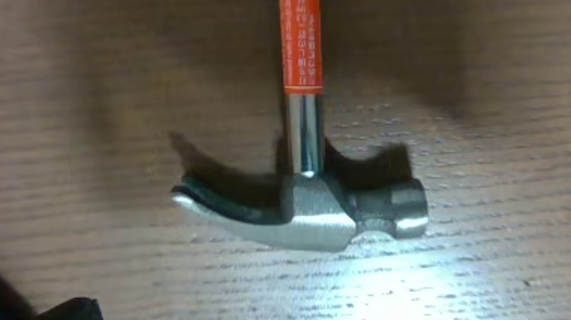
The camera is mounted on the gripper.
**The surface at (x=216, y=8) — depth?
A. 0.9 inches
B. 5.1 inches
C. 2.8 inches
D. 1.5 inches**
B. 5.1 inches

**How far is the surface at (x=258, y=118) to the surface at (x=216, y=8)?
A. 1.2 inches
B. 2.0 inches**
A. 1.2 inches

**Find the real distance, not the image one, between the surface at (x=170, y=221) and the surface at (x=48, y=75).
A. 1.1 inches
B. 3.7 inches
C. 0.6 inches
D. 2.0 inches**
D. 2.0 inches

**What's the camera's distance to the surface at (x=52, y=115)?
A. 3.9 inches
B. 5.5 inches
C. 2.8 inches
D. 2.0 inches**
B. 5.5 inches

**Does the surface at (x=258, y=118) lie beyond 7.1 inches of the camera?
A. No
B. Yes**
A. No

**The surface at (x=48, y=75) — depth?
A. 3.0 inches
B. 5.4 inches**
B. 5.4 inches

